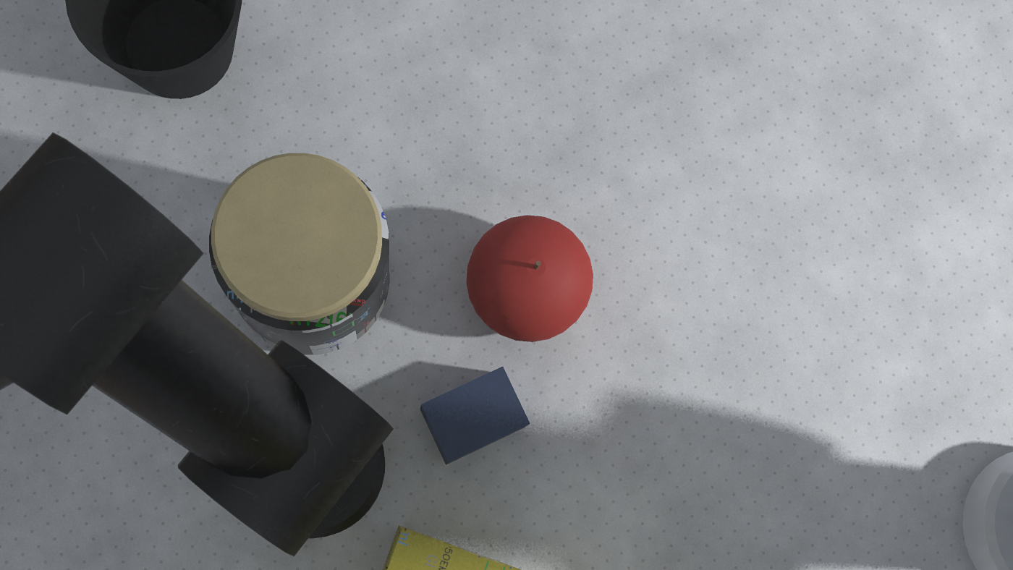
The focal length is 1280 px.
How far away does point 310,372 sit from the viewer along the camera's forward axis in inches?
19.39

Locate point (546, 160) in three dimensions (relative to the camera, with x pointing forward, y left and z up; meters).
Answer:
(0.745, -0.023, 0.072)

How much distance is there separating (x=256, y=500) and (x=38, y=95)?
1.158ft

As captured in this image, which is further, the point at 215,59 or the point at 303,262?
the point at 215,59

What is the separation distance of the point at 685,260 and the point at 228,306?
262mm

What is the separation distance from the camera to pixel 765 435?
0.73 metres

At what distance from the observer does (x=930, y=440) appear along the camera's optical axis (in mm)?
735

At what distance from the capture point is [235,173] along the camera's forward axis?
2.385 feet

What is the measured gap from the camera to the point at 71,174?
0.37m

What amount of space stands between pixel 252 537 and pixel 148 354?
1.018 ft

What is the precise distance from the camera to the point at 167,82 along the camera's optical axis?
2.211 feet

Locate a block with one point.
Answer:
(474,415)

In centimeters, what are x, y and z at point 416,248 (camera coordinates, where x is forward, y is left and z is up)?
(72.8, 5.1, 2.1)

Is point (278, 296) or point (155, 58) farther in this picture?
point (155, 58)

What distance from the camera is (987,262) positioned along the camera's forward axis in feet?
2.48

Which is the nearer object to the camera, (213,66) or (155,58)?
(213,66)

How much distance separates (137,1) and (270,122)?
0.10 meters

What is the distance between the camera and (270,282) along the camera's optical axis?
59.8 centimetres
